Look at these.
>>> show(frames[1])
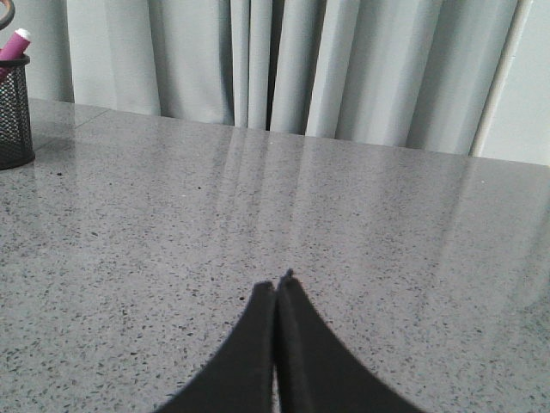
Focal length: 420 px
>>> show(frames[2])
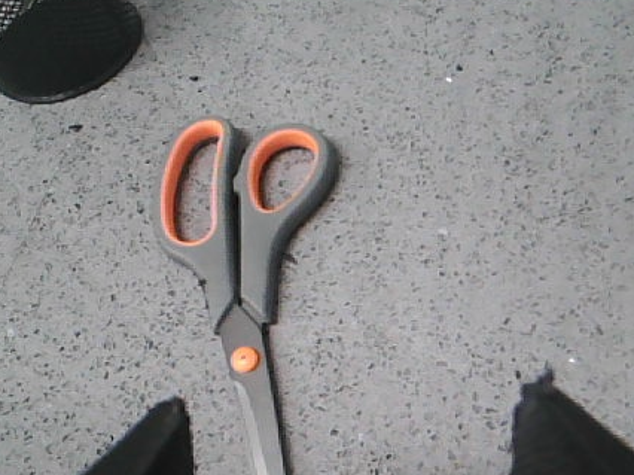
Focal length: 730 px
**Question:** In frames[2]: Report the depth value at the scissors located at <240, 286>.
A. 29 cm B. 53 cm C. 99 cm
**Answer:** A

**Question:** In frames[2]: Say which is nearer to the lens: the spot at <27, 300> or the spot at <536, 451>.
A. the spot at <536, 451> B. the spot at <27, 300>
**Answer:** A

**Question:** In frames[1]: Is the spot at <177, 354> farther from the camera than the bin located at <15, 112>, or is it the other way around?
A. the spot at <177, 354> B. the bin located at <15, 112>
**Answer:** B

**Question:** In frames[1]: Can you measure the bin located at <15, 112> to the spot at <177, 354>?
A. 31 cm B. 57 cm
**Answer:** A

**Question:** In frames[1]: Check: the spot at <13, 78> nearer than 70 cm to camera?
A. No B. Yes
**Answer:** B

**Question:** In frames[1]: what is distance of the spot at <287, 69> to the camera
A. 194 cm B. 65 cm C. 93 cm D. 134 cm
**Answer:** B

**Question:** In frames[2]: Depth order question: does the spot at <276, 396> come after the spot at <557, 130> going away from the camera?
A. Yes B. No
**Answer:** B

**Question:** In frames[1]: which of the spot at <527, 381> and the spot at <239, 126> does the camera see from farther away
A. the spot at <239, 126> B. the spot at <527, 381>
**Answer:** A

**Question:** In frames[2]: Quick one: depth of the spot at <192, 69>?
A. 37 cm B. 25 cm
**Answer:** A

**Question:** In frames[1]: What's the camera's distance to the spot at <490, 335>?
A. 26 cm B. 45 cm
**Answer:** A

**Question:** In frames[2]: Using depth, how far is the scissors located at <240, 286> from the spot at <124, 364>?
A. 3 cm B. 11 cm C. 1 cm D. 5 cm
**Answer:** D

